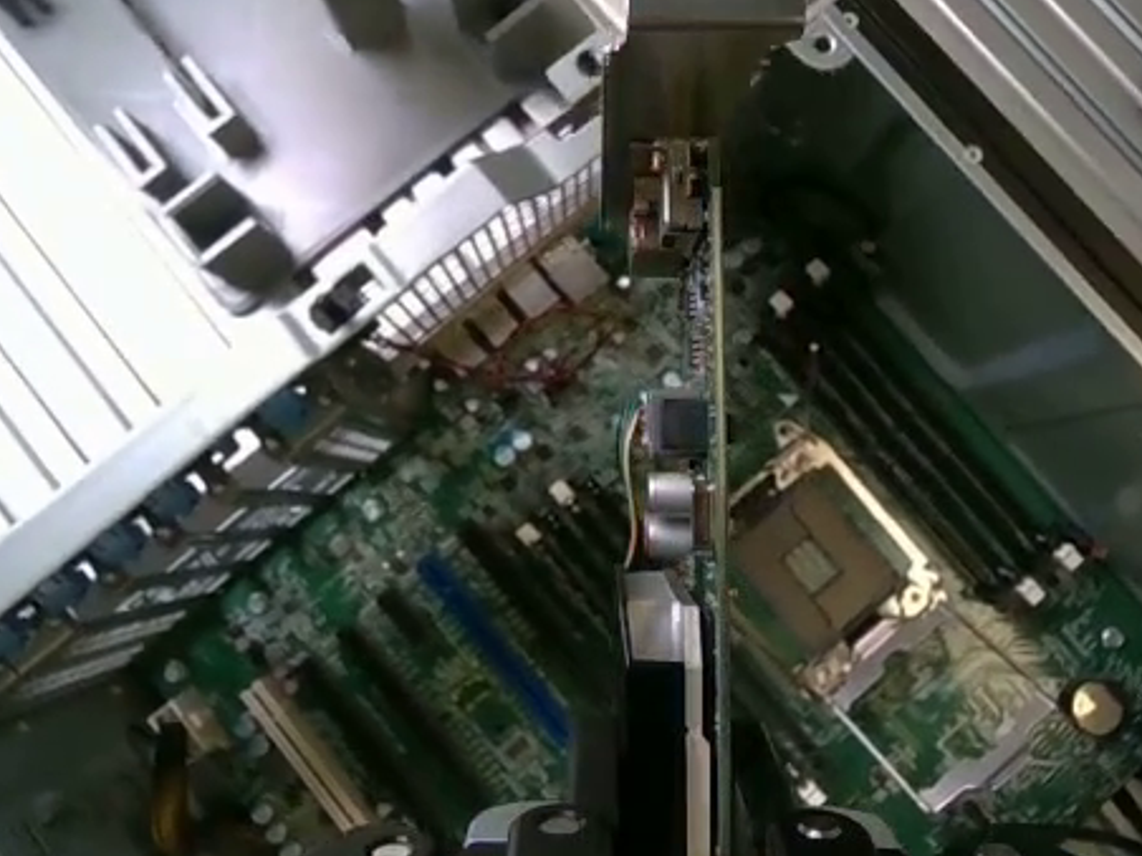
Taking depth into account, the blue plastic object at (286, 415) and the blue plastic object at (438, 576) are 12.7 centimetres apart.
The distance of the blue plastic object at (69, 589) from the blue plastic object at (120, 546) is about 1.9 centimetres.
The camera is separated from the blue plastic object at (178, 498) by 28.4 centimetres.
